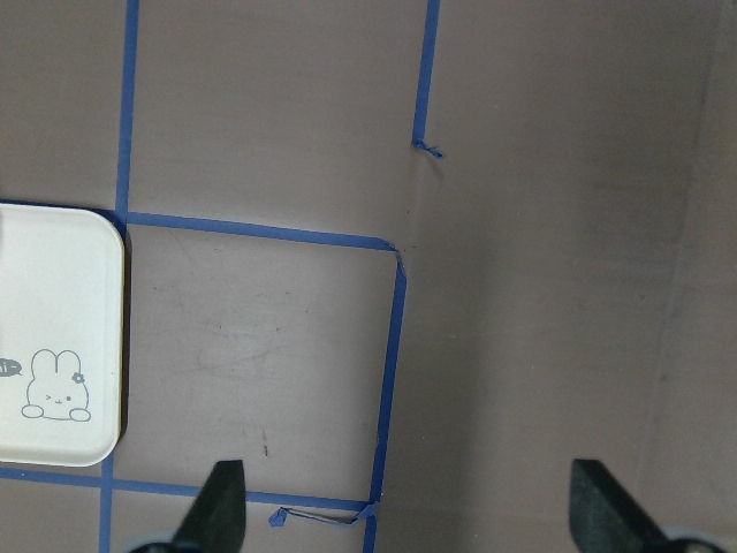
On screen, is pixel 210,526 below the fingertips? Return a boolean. True
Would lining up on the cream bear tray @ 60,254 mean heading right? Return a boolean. False
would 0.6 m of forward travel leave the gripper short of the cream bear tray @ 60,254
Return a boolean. False
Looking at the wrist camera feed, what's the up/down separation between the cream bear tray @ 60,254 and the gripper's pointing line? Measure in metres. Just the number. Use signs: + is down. -0.047
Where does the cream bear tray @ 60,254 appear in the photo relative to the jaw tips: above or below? Above
